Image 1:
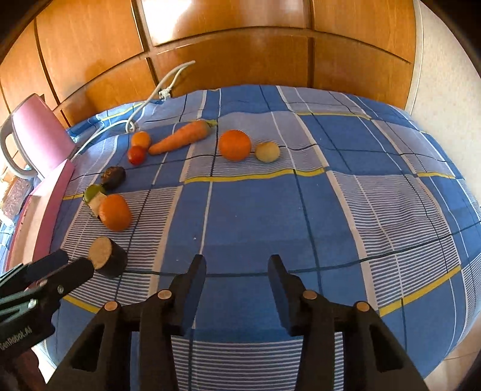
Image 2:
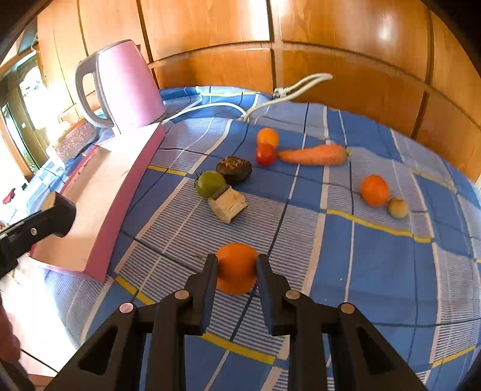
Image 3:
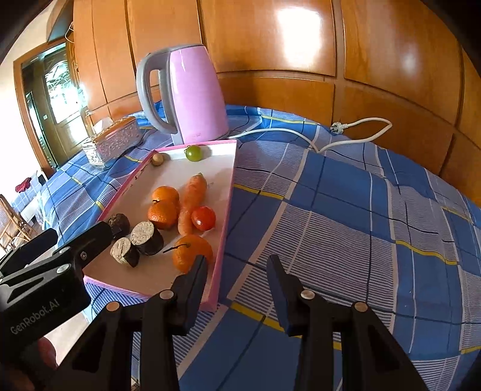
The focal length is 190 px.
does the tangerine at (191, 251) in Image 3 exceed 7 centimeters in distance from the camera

yes

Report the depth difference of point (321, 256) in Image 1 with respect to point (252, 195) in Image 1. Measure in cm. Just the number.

-4.9

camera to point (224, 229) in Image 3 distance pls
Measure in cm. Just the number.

18.2

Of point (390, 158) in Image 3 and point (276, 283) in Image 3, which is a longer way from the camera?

point (390, 158) in Image 3

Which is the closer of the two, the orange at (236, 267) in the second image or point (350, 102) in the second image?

orange at (236, 267) in the second image

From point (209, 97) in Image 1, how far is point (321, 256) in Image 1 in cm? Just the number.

38.2

